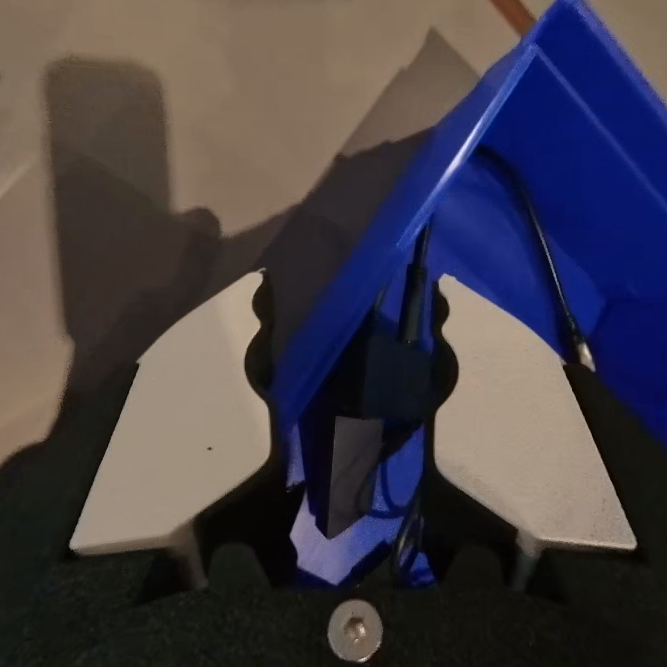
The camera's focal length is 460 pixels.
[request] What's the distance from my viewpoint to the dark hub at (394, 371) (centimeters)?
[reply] 18.2
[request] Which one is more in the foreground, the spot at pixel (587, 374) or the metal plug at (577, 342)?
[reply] spot at pixel (587, 374)
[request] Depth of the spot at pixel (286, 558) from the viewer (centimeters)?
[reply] 24.9
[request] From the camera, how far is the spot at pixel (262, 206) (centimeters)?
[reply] 23.7
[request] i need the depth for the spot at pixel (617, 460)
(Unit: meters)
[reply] 0.070
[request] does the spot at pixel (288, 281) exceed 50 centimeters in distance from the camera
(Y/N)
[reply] N.
